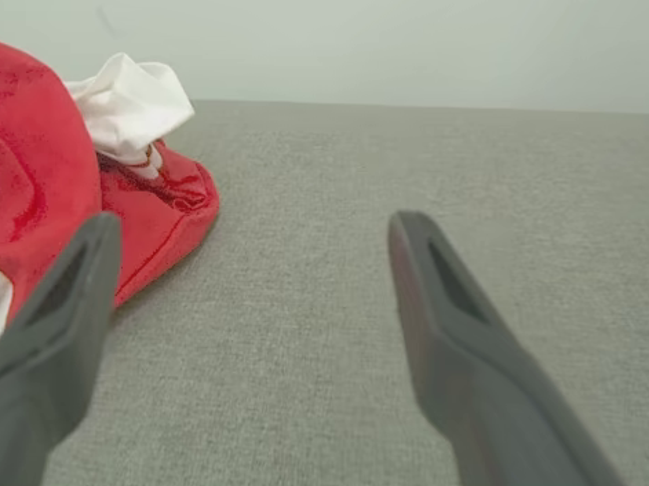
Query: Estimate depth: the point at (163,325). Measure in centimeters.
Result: 28.1 centimeters
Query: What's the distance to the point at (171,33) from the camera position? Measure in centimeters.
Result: 64.1 centimeters
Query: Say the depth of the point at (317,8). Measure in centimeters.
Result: 61.6 centimeters
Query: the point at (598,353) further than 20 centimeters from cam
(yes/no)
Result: Yes
